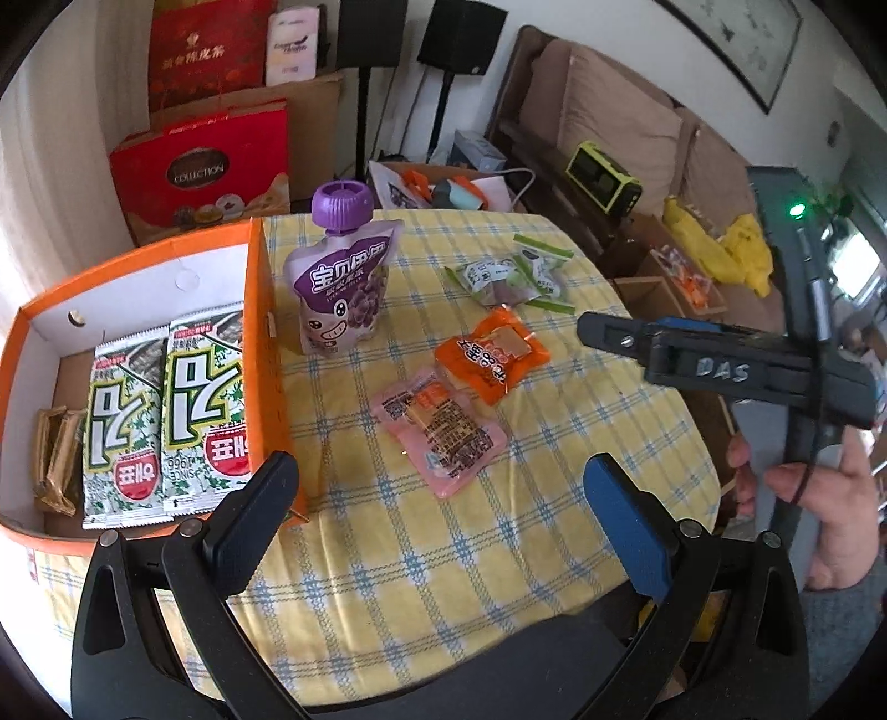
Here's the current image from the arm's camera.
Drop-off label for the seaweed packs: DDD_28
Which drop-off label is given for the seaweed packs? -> DDD_28
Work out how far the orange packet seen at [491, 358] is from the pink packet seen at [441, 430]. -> 6.7 cm.
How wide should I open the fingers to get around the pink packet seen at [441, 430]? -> 5.4 cm.
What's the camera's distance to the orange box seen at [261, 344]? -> 14.5 cm.
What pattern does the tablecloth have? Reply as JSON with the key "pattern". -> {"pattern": "plaid"}
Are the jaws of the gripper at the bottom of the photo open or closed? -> The gripper is open.
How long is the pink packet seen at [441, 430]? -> 7.7 cm.
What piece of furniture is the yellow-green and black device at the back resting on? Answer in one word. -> Sofa
